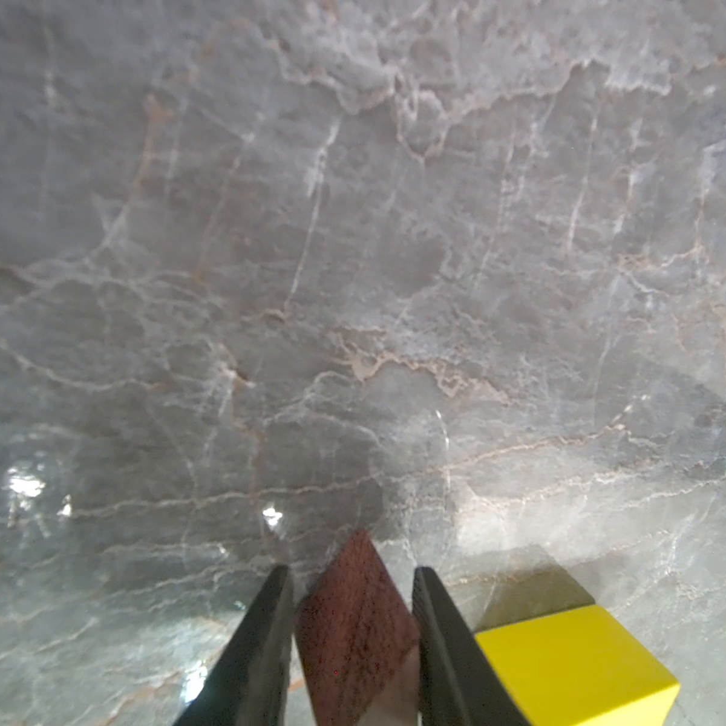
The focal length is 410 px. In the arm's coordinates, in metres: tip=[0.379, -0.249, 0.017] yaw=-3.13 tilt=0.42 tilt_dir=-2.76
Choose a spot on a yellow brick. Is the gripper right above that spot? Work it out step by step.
Yellow brick: pixel (576, 671)
Spot straight below the gripper: (346, 589)
Gap right in the image ≈ 0.067 m
Gap up in the image ≈ -0.041 m
Image right, in the arm's axes = (cos(yaw), sin(yaw)) = (cos(-3.13), sin(-3.13)) = (-1.000, -0.012)
Image up, in the arm's axes = (-sin(yaw), cos(yaw)) = (0.012, -1.000)
Move = gap right × image right + gap up × image up = 0.067 × (-1.000, -0.012) + (-0.041) × (0.012, -1.000) = (-0.067, 0.040) m
Goal = tip + move = (0.379, -0.249) + (-0.067, 0.040) = (0.312, -0.209) m
Distance to move = √((-0.067)² + 0.040²) = 0.078 m
Lined up (within 0.02 m)? 0.078 ≥ 0.02, so no
